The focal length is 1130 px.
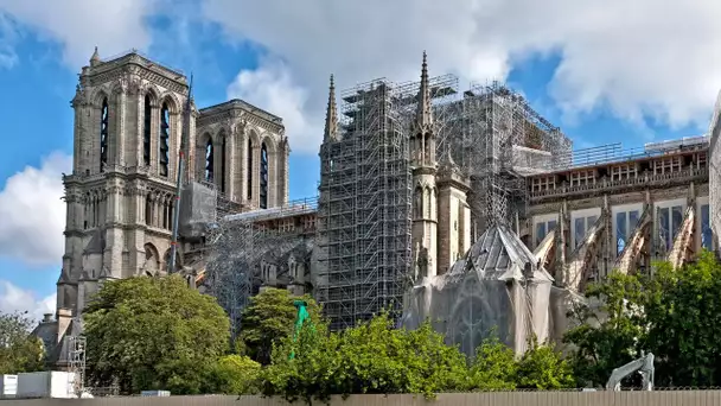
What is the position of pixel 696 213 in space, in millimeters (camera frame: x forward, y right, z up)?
(59062, 17635, -529)

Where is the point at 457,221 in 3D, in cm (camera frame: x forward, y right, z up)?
(6116, 525, -100)

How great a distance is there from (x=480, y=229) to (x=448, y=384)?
29.6 metres

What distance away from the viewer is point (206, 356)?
52906 mm

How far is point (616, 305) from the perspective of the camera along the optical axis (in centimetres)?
3675

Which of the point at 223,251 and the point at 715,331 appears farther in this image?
the point at 223,251

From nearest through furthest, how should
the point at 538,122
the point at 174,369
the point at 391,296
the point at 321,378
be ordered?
the point at 321,378 < the point at 174,369 < the point at 391,296 < the point at 538,122

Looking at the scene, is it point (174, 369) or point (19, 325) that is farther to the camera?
point (19, 325)

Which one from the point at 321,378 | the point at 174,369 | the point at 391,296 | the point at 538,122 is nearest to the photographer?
the point at 321,378

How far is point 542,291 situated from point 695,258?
26.7 ft

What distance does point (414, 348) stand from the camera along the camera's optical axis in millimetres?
36281

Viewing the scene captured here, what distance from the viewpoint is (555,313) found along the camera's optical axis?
47.5 meters

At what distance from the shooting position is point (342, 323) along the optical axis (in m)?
63.0

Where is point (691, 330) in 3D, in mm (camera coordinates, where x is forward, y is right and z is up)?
(33625, 9898, -3807)

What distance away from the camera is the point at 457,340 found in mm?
47250

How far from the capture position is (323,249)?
65812mm

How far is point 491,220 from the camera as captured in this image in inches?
2393

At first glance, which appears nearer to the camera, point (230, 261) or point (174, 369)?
point (174, 369)

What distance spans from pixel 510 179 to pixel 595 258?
303 inches

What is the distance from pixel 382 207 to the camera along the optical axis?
62.1m

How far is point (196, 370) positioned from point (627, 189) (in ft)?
88.3

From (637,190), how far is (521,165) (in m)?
7.70

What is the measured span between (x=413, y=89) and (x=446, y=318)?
22793 mm
